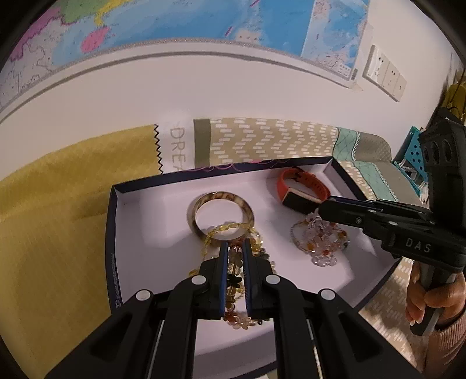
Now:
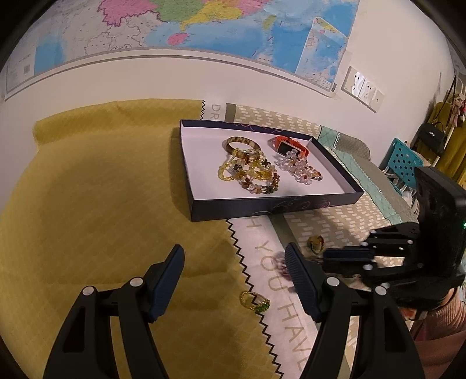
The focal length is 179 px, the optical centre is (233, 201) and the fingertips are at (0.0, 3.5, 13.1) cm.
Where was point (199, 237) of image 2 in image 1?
out of view
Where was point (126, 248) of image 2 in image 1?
out of view
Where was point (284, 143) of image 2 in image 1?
[294, 191]
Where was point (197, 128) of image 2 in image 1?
[143, 190]
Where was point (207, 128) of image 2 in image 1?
[160, 186]
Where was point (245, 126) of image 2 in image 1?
[224, 168]
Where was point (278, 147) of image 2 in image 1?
[283, 198]
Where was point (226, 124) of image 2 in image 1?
[191, 173]
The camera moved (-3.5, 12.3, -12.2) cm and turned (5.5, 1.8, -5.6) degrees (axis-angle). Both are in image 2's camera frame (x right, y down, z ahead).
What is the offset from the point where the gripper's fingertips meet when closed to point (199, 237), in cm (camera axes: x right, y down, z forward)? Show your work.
Same point in image 1: out of view, so can't triangulate
Depth by eye: about 16.7 cm
Right of the camera: about -3.3 cm
Down from the camera: about 3.5 cm
From the fingertips = (right, down, depth) - fingertips = (-3.3, 3.5, 16.7) - (0.0, 3.5, 13.1) = (-3.3, 0.0, 3.6) cm
Would closing now pinch that exact spot? no
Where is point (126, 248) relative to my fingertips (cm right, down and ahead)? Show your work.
Same point in image 1: out of view, so can't triangulate
Depth by eye: about 13.6 cm
Right of the camera: about -9.6 cm
Down from the camera: about 4.2 cm
From the fingertips = (right, down, depth) - fingertips = (-9.6, 4.2, 13.6) - (0.0, 3.5, 13.1) = (-9.6, 0.7, 0.5) cm
Would closing now pinch that exact spot? no
